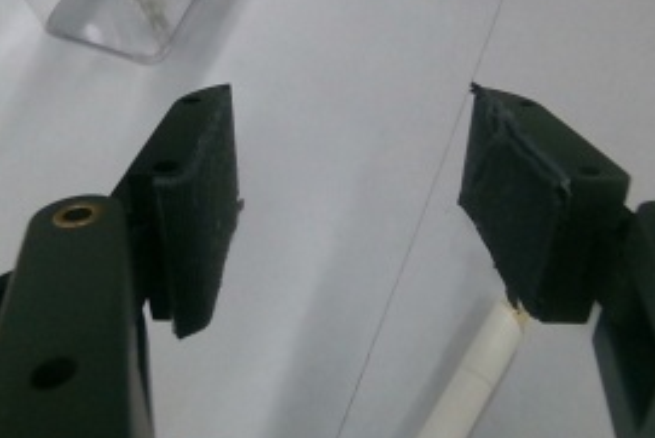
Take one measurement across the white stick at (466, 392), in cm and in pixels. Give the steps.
True size ~ 1.3 cm
Edge pixels: (450, 383), (486, 404)
Size in the image = sqrt((486 - 450)**2 + (404 - 383)**2) = 42 px
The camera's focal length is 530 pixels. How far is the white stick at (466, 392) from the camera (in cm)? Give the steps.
Depth = focal length * true size / size in the image = 530 * 1.3 / 42 = 16.4 cm
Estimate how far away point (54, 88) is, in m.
0.224
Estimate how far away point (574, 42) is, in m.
0.237
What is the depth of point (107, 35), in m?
0.221
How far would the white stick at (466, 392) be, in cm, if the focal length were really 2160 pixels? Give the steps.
Depth = focal length * true size / size in the image = 2160 * 1.3 / 42 = 66.9 cm
